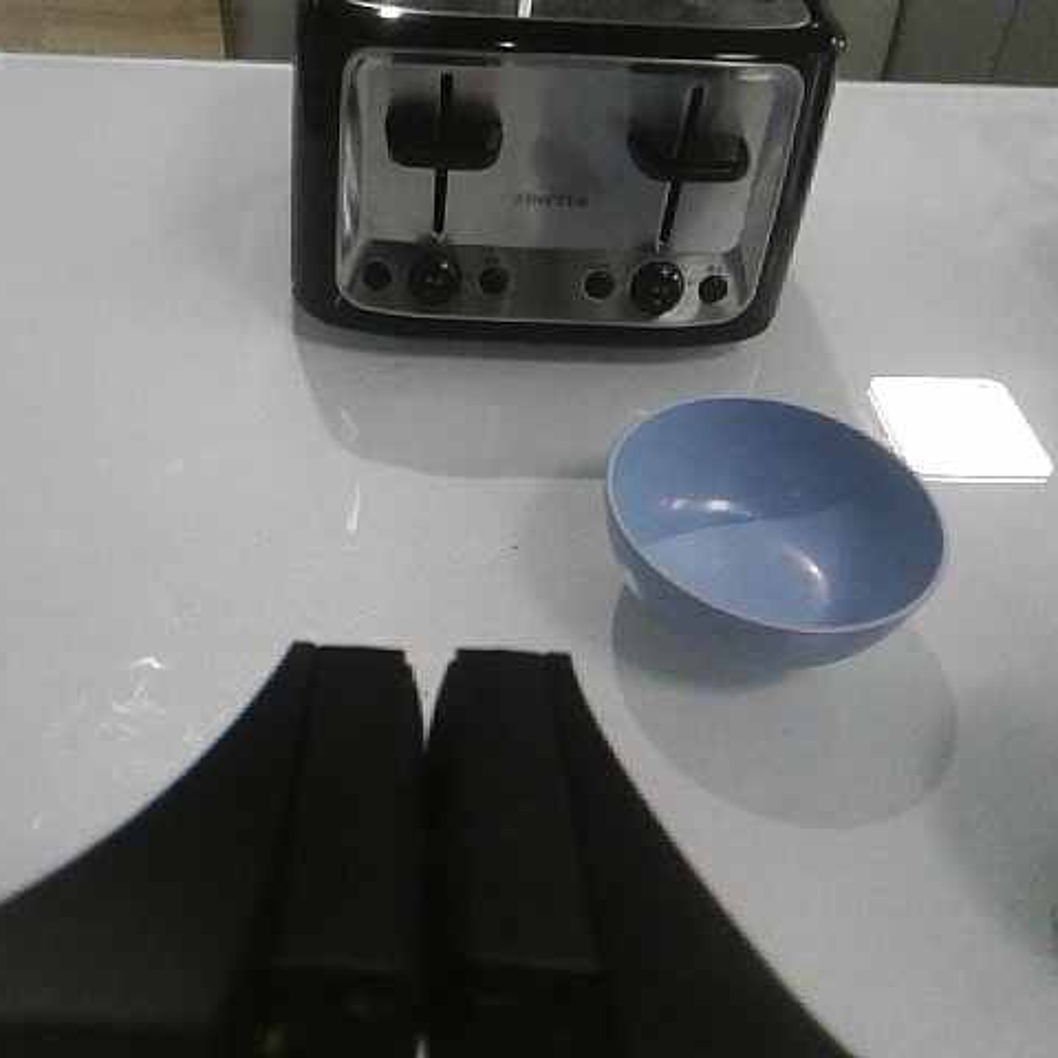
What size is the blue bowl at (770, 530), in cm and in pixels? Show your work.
True size: about 13.4 cm
Edges: (611, 531), (942, 531)
Apparent size = 942 - 611 = 331 px
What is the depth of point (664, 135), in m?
0.516
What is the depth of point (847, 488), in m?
0.479
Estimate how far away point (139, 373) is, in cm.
57.5
